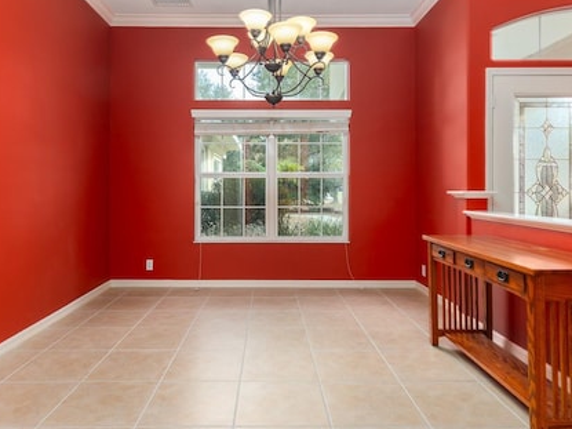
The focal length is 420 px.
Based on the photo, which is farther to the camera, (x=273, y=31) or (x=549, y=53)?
(x=549, y=53)

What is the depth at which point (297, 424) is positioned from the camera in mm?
2050

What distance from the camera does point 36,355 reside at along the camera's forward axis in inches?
112

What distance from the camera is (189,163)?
4877mm

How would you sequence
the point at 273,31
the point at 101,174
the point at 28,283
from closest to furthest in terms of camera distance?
the point at 273,31
the point at 28,283
the point at 101,174

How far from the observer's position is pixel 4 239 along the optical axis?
287 centimetres

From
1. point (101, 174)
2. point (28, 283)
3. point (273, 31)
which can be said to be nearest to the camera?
point (273, 31)

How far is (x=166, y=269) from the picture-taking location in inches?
193

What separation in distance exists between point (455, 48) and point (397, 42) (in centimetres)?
119

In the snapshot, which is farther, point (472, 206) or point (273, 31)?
point (472, 206)

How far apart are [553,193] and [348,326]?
2.04m

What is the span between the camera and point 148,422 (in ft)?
6.66

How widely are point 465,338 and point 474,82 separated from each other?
83.3 inches

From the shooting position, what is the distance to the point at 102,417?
6.78ft

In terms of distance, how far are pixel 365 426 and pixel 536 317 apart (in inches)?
35.9

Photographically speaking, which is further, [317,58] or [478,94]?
[478,94]

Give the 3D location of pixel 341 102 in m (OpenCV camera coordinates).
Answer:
(0.63, -1.29, 4.93)

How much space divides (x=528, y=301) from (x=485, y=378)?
0.93 metres

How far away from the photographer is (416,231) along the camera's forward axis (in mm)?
4965

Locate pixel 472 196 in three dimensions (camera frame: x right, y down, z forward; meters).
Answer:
(1.52, -0.15, 3.56)

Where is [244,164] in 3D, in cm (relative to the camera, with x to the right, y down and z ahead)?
(-50, -58, 497)

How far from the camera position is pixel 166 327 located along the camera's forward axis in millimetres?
3512

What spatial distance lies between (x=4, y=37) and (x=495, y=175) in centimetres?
390
